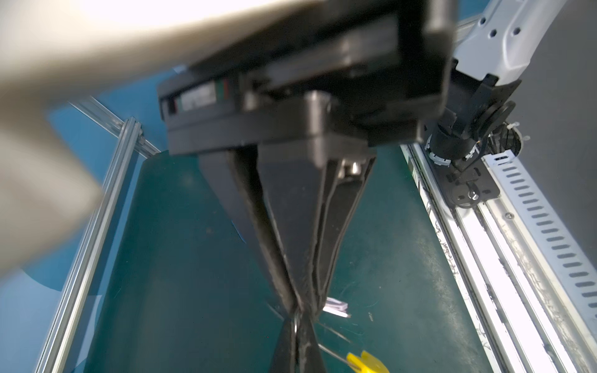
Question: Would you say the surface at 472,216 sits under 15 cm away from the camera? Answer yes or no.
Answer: No

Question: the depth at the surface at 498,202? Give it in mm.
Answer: Around 318 mm.

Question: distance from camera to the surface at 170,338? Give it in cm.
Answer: I'd estimate 39.8 cm.

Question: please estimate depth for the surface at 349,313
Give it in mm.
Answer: Somewhere near 322 mm.

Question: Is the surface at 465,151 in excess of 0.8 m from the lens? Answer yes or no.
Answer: No

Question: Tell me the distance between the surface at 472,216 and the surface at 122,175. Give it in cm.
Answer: About 75.4 cm.

